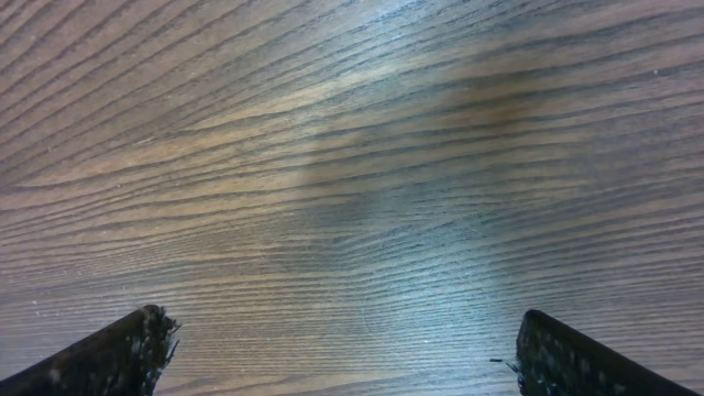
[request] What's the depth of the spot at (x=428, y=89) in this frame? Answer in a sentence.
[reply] Relative to the camera, the spot at (x=428, y=89) sits at a depth of 5.6 in.
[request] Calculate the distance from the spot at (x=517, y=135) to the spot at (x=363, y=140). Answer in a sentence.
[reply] The distance of the spot at (x=517, y=135) from the spot at (x=363, y=140) is about 2.5 in.
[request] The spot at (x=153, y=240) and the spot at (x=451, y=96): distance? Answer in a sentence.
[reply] The distance of the spot at (x=153, y=240) from the spot at (x=451, y=96) is about 7.3 in.
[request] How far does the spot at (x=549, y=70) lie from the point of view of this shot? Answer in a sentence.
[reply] The estimated depth of the spot at (x=549, y=70) from the camera is 5.1 in.
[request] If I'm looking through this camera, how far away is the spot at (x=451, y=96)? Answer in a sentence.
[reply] From where the picture was taken, the spot at (x=451, y=96) is about 5.6 in away.
